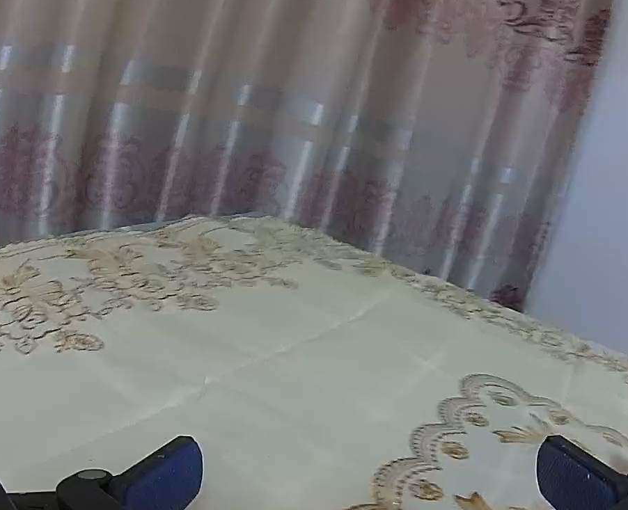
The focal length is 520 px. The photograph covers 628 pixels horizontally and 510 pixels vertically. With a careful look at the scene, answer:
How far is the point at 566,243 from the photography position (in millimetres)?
1215

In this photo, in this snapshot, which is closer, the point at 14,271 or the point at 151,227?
the point at 14,271

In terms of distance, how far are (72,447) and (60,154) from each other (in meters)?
0.53

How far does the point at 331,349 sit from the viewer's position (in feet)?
1.28

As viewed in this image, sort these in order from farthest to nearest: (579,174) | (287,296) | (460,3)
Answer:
(579,174) → (460,3) → (287,296)

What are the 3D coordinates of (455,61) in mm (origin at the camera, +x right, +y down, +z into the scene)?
(263, -380, 934)

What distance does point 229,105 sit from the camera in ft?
2.73

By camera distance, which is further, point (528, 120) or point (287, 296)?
point (528, 120)

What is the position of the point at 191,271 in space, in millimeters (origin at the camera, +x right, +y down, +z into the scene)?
(-115, 14, 478)

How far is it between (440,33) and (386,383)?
2.474 feet

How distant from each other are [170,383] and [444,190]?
2.808 ft

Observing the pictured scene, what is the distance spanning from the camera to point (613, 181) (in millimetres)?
1119

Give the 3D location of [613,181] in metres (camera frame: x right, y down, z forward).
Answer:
(0.722, -0.197, 1.116)

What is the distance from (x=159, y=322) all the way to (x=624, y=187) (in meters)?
1.15

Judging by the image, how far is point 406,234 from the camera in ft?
3.37

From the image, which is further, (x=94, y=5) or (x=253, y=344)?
(x=94, y=5)

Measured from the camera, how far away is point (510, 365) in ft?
1.43

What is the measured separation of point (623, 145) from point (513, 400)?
1.01 m

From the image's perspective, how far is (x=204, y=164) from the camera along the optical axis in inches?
33.24

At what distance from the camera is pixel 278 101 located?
0.85 metres

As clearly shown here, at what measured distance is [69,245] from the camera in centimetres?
46.3

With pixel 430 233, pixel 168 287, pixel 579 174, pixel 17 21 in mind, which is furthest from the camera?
pixel 579 174

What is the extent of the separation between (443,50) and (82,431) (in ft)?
2.94
